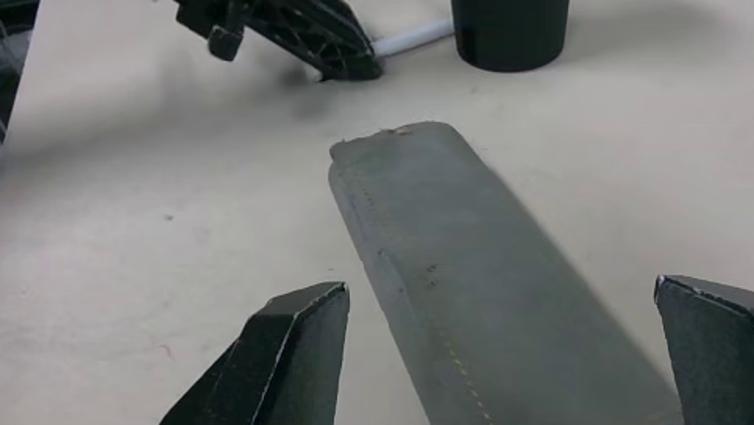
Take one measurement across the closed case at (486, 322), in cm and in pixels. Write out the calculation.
True size ≈ 5.5 cm
Edge pixels: (403, 359), (583, 279)
Size in the image = √((583 - 403)² + (359 - 279)²) = 197 px
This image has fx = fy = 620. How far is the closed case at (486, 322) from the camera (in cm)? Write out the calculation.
Distance from the camera = focal length · true size / size in the image = 620 · 5.5 / 197 = 17.3 cm
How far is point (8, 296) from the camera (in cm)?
22.8
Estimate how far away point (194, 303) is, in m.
0.217
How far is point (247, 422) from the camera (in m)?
0.064
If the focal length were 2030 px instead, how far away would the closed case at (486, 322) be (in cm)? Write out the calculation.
Distance from the camera = focal length · true size / size in the image = 2030 · 5.5 / 197 = 56.7 cm
